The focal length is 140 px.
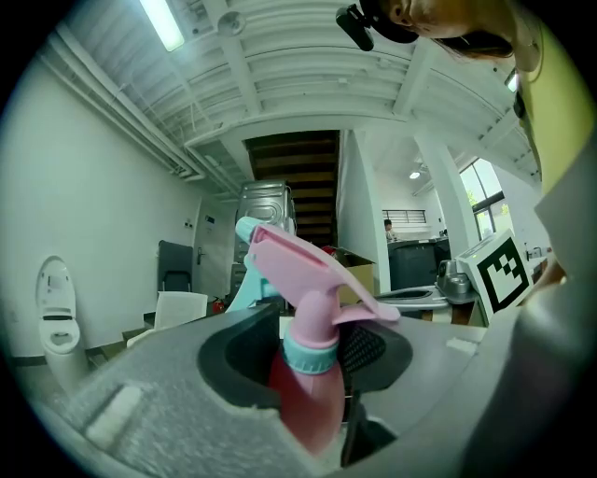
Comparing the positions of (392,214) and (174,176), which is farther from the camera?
(392,214)

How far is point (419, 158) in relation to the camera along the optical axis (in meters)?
4.275

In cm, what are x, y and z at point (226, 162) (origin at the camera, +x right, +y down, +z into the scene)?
(-128.9, -129.2, 213.5)

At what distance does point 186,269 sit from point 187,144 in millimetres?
1791

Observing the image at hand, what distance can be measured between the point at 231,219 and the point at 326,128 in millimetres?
3010

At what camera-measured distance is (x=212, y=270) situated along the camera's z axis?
8.792 feet

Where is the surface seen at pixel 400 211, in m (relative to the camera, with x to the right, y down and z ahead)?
(5.355, -1.351, 6.533)

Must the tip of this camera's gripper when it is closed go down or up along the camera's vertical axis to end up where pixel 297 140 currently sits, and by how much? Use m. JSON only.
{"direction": "up", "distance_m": 1.321}

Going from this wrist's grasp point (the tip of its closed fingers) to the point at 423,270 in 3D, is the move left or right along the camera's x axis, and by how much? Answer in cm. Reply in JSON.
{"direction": "right", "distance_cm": 116.3}

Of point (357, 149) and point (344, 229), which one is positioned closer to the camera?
point (357, 149)

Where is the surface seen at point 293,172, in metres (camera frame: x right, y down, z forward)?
(-0.101, -0.973, 2.011)

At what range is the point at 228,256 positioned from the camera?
3.261 m

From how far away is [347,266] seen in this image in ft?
3.688

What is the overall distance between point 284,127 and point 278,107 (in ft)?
0.890

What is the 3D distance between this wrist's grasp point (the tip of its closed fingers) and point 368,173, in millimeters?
1457

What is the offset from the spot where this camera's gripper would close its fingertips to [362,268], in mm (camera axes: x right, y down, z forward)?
(386, 147, 728)

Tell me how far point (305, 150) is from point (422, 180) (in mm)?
7670

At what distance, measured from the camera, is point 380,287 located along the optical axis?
1.020 m

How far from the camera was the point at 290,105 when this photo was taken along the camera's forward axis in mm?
1263

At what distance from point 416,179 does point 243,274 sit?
871.4 centimetres

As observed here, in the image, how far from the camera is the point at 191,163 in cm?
160.0

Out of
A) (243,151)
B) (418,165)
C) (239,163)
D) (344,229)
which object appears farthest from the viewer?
(418,165)

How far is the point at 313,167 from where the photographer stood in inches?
75.11

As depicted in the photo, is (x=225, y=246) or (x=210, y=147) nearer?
(x=210, y=147)

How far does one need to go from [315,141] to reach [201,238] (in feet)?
8.500

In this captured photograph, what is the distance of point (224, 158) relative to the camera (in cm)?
202.1

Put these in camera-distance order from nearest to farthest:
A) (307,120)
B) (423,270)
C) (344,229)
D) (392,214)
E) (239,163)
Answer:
(423,270) < (307,120) < (239,163) < (344,229) < (392,214)
